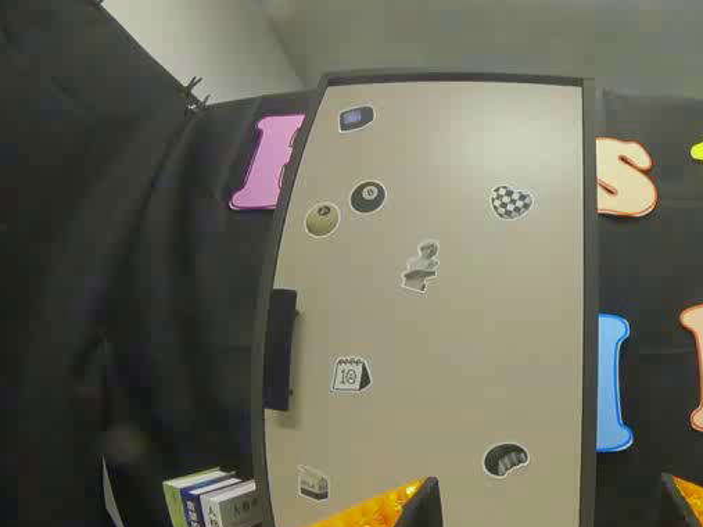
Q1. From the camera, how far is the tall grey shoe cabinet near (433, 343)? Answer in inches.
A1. ~18.1 inches.

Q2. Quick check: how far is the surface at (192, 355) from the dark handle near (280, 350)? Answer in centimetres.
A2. ~68.9 centimetres.

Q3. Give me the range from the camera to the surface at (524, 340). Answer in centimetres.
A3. ~42.8 centimetres.

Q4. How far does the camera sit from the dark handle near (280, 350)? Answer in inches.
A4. ~19.8 inches.

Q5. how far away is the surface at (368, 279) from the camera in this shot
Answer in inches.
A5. ~19.9 inches.

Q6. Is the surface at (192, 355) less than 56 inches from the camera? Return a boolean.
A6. True

